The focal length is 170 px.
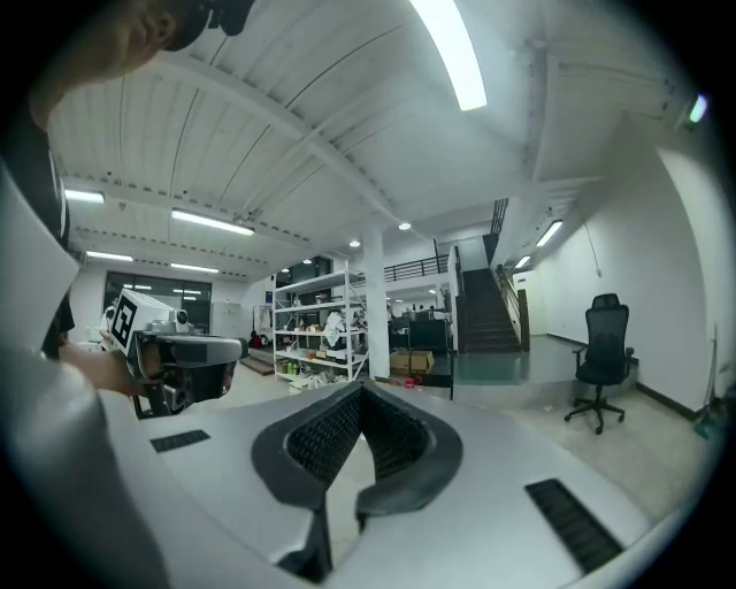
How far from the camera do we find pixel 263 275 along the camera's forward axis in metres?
4.964

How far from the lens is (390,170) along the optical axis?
1.794 m

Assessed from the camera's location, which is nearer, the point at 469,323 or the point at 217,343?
the point at 217,343

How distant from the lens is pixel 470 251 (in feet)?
26.745

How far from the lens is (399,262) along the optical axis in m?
9.013

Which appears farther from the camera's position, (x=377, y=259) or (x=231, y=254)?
(x=231, y=254)

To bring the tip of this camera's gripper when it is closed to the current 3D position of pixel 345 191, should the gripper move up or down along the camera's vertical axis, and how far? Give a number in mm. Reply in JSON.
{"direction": "up", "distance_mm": 1513}

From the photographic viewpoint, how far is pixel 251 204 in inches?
82.95

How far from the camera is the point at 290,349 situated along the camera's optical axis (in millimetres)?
3264

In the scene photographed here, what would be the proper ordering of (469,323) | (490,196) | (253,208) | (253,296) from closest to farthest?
(490,196) < (253,208) < (469,323) < (253,296)

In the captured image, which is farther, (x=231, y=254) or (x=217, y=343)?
(x=231, y=254)

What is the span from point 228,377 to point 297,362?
11.449ft

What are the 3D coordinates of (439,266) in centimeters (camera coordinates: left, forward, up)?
(-371.4, 799.2, 155.4)

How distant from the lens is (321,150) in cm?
128.3

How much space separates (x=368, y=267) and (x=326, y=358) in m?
1.520

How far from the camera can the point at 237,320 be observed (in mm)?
5073

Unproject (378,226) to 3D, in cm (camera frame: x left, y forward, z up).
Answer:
(-24.8, 269.2, 117.2)

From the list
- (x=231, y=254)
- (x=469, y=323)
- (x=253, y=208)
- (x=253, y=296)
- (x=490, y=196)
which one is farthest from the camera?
(x=253, y=296)

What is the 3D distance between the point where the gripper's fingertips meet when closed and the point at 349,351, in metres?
2.184

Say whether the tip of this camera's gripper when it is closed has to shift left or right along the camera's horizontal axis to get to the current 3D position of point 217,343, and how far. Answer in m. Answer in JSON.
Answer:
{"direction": "left", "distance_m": 0.148}

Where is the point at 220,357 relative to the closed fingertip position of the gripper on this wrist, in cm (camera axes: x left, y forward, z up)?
(14.7, 4.4, -1.0)

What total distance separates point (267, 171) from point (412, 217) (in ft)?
6.735

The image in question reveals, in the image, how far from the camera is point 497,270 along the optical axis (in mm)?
5015

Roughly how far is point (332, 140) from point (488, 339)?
463.0cm

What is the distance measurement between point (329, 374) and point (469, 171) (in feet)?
11.974

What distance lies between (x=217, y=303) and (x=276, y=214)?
4176 millimetres

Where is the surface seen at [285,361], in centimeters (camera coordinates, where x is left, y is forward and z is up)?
(154.0, 316.6, -126.0)
